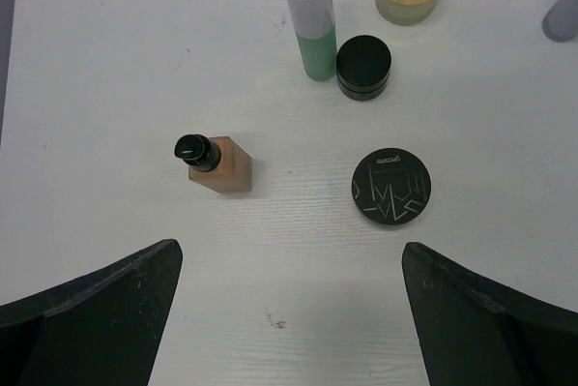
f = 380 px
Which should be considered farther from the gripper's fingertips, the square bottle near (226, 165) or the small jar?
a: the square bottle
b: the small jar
b
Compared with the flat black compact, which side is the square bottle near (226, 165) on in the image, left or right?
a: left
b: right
a
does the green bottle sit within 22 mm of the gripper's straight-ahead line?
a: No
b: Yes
b
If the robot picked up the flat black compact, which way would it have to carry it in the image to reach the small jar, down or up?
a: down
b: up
b
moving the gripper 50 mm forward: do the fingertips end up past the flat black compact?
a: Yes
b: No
b
